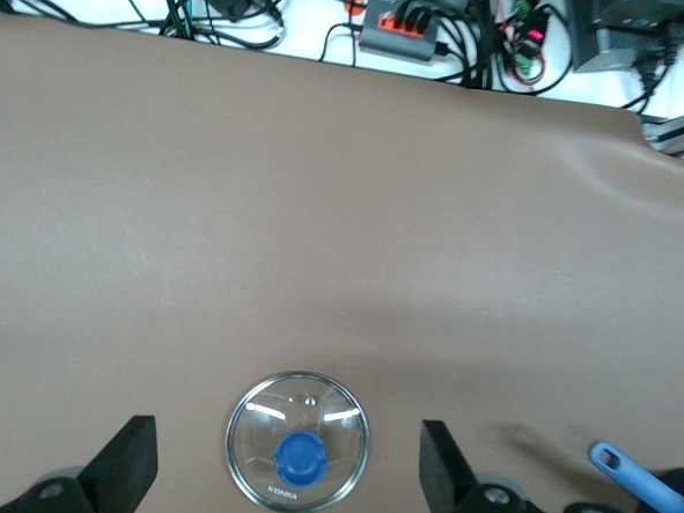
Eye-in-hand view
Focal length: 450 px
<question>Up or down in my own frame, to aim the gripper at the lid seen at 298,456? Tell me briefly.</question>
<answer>It's down.</answer>
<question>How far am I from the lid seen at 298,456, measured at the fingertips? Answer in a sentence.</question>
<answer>The separation between the fingertips and the lid seen at 298,456 measures 14.0 in.</answer>
